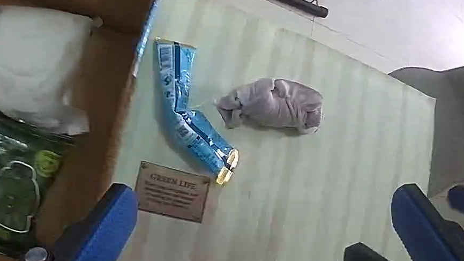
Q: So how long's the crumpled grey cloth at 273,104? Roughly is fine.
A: 128 millimetres.
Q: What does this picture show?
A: It shows a view from above of a few small items on a light table, next to an open box of packaged things.
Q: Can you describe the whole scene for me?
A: A pale table holds a bent blue packet, a crumpled grey cloth and a brown plaque with writing on it. On the left is an open brown box with a white plastic-looking bundle and a green package inside. Blue gripper parts show at the lower edges, and a light floor is visible beyond the table.
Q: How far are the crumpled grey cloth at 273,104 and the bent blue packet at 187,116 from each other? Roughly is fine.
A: 100 millimetres.
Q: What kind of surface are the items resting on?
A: They are on a pale, light-coloured tabletop.
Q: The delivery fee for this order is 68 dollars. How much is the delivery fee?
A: The delivery fee is 68 dollars.
